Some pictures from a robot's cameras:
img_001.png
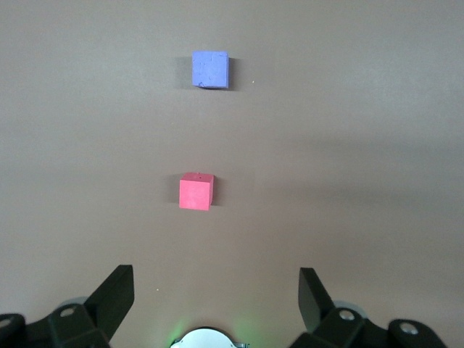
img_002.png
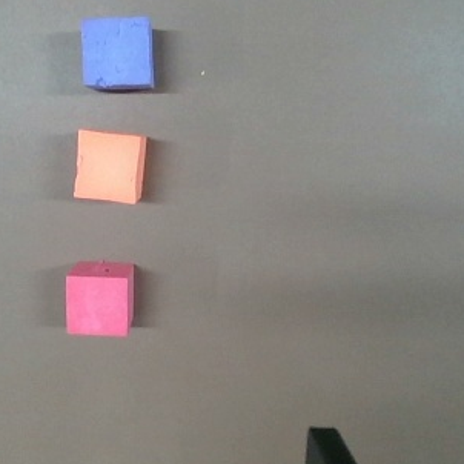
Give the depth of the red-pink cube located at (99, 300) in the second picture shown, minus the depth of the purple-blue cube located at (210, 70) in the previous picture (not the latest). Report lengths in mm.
84 mm
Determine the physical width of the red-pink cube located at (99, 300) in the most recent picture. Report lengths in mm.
Roughly 67 mm
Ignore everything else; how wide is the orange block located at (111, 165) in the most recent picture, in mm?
Roughly 64 mm
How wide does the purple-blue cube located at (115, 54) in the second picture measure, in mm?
Roughly 64 mm
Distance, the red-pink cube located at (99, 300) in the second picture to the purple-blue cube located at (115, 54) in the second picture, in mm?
Roughly 231 mm
